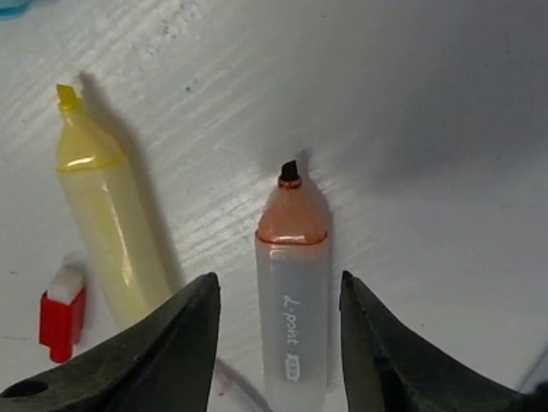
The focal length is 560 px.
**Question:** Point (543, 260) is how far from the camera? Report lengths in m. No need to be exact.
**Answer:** 0.18 m

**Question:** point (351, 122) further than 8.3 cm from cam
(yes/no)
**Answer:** Yes

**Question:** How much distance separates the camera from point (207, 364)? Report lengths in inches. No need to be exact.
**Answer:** 5 in

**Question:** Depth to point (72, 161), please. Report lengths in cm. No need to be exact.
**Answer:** 17 cm

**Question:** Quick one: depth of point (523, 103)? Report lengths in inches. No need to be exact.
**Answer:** 6 in

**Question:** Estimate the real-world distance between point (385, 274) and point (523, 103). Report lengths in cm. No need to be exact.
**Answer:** 7 cm

